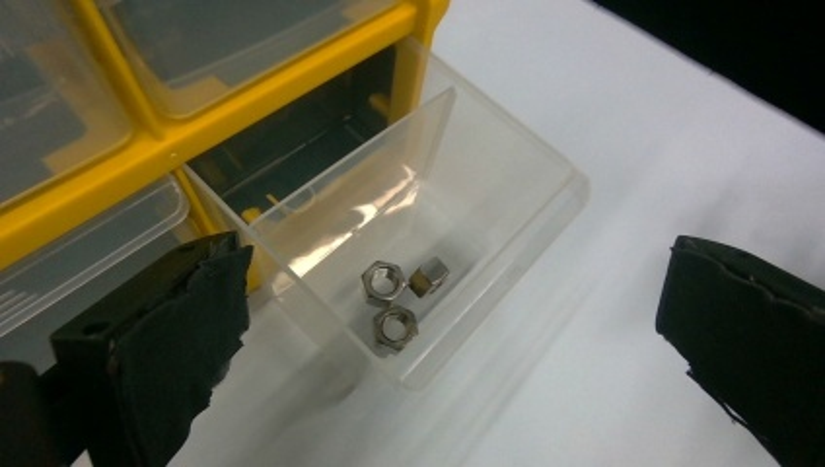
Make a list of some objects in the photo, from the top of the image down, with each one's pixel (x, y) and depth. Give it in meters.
1. clear plastic drawer: [189, 55], 0.128 m
2. clear plastic drawer: [59, 115], 0.113 m
3. yellow storage cabinet: [158, 144], 0.136 m
4. clear plastic drawer: [458, 179], 0.236 m
5. metal hex nut: [429, 277], 0.238 m
6. clear plastic drawer: [59, 281], 0.131 m
7. metal hex nut: [384, 283], 0.245 m
8. metal hex nut: [395, 327], 0.213 m

